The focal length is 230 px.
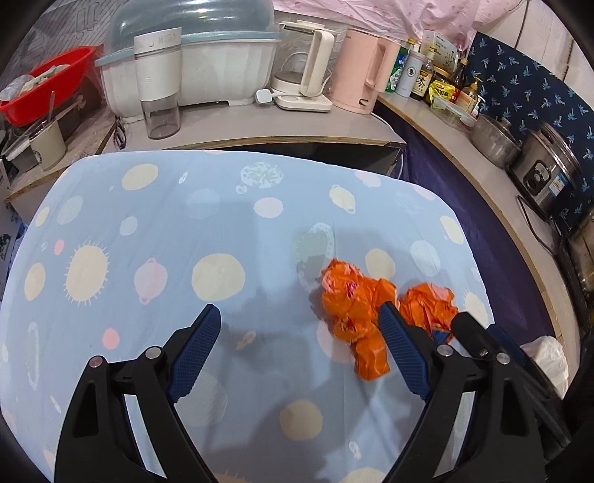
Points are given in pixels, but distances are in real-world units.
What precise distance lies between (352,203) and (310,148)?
0.902 ft

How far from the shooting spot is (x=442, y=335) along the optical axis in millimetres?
143

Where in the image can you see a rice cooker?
[546,175]

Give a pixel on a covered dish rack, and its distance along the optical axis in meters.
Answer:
(208, 56), 0.298 meters

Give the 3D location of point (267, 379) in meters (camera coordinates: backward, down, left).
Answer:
(-0.146, 0.102, 0.023)

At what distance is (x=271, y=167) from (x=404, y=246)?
18.5cm

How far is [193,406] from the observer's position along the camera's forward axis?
0.120 metres

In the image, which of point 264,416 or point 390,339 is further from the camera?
point 264,416

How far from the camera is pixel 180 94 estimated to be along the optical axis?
34.9cm

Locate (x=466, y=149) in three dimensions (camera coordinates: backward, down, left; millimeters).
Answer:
(-468, -252, -465)

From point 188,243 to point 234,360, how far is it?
0.111 metres

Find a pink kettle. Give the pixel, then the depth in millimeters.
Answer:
(358, 71), 446 millimeters

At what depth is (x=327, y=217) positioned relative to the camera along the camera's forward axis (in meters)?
0.240

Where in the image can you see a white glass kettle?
(304, 71)

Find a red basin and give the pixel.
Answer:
[48,82]

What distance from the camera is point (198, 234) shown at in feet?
0.663

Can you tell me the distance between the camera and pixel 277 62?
52.7cm

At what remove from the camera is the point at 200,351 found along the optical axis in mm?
86

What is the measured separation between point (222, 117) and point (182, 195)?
0.271m

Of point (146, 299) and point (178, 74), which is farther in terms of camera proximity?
point (178, 74)

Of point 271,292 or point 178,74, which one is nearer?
point 271,292

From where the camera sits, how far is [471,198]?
43.9 cm

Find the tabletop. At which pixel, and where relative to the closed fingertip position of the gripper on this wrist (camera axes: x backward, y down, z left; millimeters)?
(156, 230), offset (-64, -45, 139)
